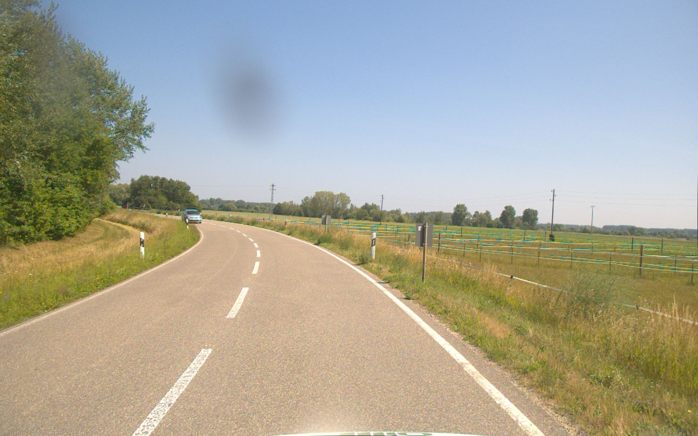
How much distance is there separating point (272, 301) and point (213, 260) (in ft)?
31.3

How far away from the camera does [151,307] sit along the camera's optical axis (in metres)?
9.90

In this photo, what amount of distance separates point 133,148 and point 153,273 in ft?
132

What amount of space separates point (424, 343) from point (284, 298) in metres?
4.30

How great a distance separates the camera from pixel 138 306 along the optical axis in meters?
9.94

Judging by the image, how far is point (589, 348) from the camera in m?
7.57

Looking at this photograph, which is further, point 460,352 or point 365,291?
point 365,291

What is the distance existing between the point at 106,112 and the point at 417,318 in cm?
4799

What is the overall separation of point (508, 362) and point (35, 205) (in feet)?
106

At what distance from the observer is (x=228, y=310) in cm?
939

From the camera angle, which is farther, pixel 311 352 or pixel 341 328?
pixel 341 328

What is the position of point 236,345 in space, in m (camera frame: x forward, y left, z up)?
(6.96, 1.41, -1.48)

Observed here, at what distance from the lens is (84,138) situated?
143ft

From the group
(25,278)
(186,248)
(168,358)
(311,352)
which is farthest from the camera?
(186,248)

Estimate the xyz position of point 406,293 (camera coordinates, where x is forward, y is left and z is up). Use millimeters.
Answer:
(11407, -1002, -1456)

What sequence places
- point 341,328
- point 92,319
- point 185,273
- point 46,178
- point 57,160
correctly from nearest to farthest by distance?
point 341,328
point 92,319
point 185,273
point 46,178
point 57,160

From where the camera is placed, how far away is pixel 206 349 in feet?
22.3

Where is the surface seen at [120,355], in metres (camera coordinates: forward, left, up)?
(6.49, 2.60, -1.49)

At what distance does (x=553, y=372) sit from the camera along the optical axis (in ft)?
17.9

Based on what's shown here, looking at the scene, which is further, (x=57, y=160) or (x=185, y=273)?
(x=57, y=160)

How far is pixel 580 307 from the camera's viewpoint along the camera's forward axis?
8515 millimetres

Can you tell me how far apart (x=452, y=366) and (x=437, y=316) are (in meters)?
3.07

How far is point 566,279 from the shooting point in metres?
10.4
